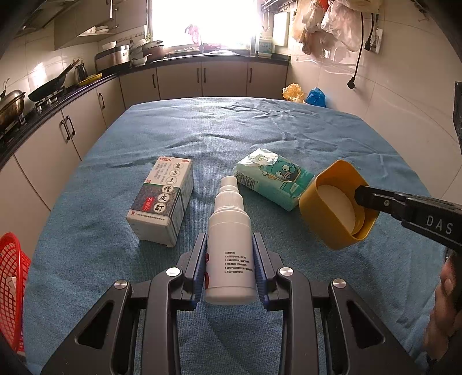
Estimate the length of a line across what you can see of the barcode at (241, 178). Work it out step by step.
Physical size ≈ 2.4 cm
Endpoints: (234, 175), (254, 185)
Size in pixels = √((254 − 234)² + (185 − 175)²) = 22 px
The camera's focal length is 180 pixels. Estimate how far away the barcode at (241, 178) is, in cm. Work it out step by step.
Distance from the camera = focal length × physical size / size in pixels = 180 × 2.4 / 22 = 19.6 cm
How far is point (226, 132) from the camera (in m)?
0.280
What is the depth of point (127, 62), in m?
1.055
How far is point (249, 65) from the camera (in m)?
1.154
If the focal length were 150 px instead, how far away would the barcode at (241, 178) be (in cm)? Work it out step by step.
Distance from the camera = focal length × physical size / size in pixels = 150 × 2.4 / 22 = 16.4 cm
